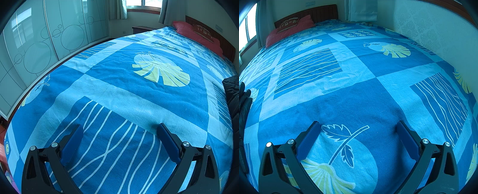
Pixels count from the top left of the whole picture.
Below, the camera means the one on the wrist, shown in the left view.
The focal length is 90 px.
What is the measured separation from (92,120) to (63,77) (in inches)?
4.92

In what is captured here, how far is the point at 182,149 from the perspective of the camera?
58 millimetres

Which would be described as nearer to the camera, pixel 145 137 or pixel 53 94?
pixel 145 137

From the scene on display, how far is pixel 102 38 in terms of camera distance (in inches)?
68.56

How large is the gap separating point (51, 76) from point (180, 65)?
32.8 centimetres

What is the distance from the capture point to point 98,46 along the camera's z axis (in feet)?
0.85

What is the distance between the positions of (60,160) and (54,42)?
64.94 inches

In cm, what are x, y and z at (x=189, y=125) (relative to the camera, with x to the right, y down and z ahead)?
(9.8, 3.6, 9.8)

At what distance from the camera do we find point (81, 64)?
188 mm

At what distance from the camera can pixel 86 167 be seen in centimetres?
7.5

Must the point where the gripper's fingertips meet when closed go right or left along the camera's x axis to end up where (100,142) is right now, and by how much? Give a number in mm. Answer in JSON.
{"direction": "left", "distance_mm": 22}

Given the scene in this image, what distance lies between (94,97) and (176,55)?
282mm

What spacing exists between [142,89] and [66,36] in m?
1.69

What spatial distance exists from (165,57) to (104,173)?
0.28 meters

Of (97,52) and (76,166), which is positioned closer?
(76,166)

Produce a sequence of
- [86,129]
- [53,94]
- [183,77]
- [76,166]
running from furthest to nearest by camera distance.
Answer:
[183,77] > [53,94] > [86,129] > [76,166]

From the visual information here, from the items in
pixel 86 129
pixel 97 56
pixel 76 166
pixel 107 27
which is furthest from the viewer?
pixel 107 27

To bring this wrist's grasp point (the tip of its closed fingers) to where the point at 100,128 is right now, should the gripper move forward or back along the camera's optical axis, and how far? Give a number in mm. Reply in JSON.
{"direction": "back", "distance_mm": 27}

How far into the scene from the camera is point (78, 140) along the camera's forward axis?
0.09 meters

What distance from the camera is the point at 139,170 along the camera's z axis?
0.242ft

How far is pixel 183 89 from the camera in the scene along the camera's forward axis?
0.14 m

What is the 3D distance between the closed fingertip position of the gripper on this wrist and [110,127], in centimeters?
2.9

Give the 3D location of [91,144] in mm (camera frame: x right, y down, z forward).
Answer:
(-33, 51, 92)

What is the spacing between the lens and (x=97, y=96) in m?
0.13

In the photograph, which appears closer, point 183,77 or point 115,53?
point 183,77

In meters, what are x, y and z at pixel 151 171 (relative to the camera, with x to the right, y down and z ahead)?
(0.033, 0.076, 0.071)

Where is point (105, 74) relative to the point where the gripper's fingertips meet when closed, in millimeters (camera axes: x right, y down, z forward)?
(-28, -81, 31)
